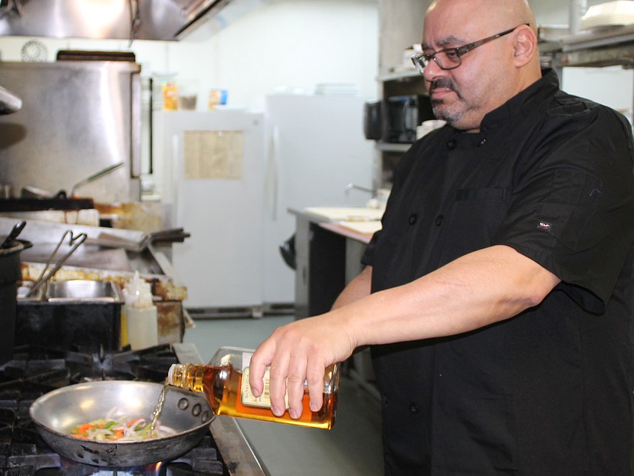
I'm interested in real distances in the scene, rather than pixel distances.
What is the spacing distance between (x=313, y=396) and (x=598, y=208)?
0.69 metres

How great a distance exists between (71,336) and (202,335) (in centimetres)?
401

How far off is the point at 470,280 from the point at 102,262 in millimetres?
2103

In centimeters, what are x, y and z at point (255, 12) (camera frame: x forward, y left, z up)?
(803, 64, 232)

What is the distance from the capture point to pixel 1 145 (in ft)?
14.6

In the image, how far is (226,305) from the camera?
22.1 feet

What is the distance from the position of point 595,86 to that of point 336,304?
250 inches

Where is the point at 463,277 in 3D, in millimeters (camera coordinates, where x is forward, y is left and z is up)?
(1140, -212, -58)

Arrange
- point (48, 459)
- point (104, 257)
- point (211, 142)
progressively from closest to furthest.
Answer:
point (48, 459) → point (104, 257) → point (211, 142)

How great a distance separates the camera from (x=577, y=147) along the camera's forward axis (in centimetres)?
144

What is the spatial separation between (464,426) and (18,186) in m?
3.61

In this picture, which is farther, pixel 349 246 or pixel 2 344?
pixel 349 246

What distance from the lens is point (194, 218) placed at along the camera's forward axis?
6644 mm

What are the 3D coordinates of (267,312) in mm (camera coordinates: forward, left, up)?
(6969, 442, -672)

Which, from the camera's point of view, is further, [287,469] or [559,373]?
[287,469]

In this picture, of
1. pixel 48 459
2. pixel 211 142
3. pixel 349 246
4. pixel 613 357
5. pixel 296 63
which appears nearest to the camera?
pixel 48 459

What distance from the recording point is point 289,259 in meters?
6.27

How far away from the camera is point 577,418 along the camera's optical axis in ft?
5.12

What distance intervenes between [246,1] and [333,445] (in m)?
2.26

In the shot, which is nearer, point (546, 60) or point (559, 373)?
point (559, 373)

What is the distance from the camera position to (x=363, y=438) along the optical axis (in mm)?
4130

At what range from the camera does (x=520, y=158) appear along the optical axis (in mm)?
1579

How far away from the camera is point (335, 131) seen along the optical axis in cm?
705
